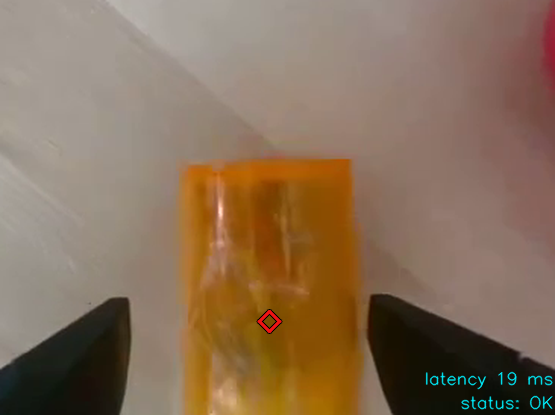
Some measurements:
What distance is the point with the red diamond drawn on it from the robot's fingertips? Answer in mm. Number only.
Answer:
9
